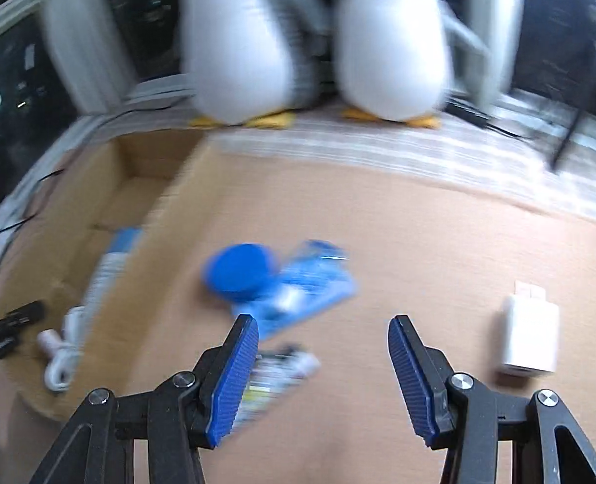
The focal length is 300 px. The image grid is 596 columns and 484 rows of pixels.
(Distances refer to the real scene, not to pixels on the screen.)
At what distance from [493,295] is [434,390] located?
0.147 meters

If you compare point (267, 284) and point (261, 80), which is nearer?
point (267, 284)

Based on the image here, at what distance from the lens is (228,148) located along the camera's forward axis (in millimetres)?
334

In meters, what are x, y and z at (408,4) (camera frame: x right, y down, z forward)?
(0.095, -0.216, 0.197)

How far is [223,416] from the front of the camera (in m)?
0.072

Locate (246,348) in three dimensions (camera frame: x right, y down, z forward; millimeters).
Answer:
(-19, 38, 103)

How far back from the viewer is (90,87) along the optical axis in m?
0.483

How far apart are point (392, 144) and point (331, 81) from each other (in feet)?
0.524

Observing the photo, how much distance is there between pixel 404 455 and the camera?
0.440 feet

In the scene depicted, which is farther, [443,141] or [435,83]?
[443,141]

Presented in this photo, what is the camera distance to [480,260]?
0.638ft

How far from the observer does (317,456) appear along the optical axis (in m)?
0.144

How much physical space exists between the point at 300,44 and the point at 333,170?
6.17 inches

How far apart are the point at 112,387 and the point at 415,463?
0.676 feet

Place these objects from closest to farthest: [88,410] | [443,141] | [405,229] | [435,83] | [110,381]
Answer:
1. [88,410]
2. [110,381]
3. [405,229]
4. [435,83]
5. [443,141]

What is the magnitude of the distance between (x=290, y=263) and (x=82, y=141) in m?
0.567

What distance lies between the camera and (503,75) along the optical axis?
0.262 m

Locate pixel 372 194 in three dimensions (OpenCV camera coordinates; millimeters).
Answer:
(63, -40, 250)

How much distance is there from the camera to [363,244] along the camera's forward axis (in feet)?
0.732

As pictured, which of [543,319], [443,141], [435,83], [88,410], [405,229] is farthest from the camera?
[443,141]

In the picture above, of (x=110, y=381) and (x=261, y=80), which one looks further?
(x=261, y=80)

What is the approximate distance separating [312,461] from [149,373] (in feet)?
0.433

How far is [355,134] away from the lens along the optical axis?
30.7 cm
